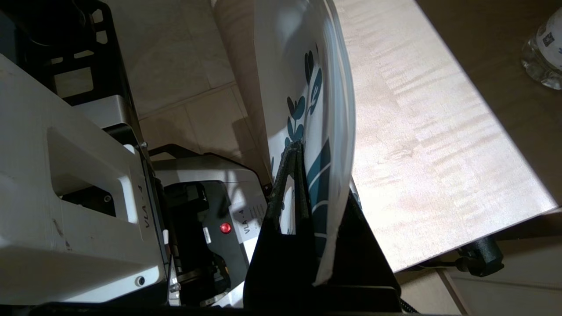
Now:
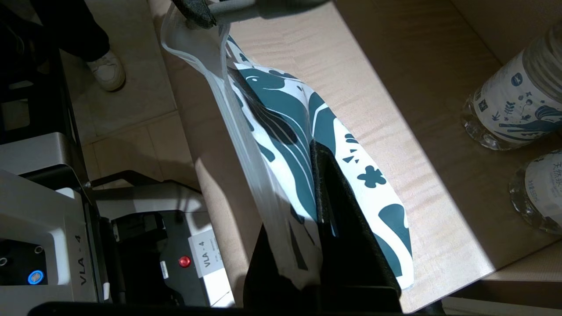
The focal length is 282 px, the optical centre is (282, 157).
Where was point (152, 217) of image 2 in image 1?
[194, 188]
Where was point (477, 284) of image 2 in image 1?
[536, 218]
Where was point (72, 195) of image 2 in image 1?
[133, 151]
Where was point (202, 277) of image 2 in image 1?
[242, 243]
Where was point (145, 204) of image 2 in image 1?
[188, 174]
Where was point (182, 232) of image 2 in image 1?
[223, 202]
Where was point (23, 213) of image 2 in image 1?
[101, 156]
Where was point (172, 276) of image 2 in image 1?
[214, 242]
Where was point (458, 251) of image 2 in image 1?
[517, 188]
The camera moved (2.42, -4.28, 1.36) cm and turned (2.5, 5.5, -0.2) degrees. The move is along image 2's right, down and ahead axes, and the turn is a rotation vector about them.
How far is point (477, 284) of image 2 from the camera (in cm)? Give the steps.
In image 1: (536, 218)
Lens distortion: small
With the camera's turn undone = (536, 218) rotated by (-2.5, -5.5, 0.2) degrees = (493, 227)
Parallax in y = 227 - 284 = -57 px
Pixels from centre = 227 - 157 = 70 px
Depth = (focal length · move down - pixels from centre · move ahead) / parallax = (282 · (-4.28) - 70 · 1.36) / (-57) = (-1206.96 - 95.2) / (-57) = -1302.16 / (-57) = 22.8 cm
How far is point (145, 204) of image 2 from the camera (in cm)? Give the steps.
In image 1: (188, 174)
Lens distortion: small
With the camera's turn undone = (188, 174) rotated by (-2.5, -5.5, 0.2) degrees = (156, 187)
Parallax in y = 187 - 204 = -17 px
Pixels from centre = 187 - 157 = 30 px
Depth = (focal length · move down - pixels from centre · move ahead) / parallax = (282 · (-4.28) - 30 · 1.36) / (-17) = (-1206.96 - 40.8) / (-17) = -1247.76 / (-17) = 73.4 cm
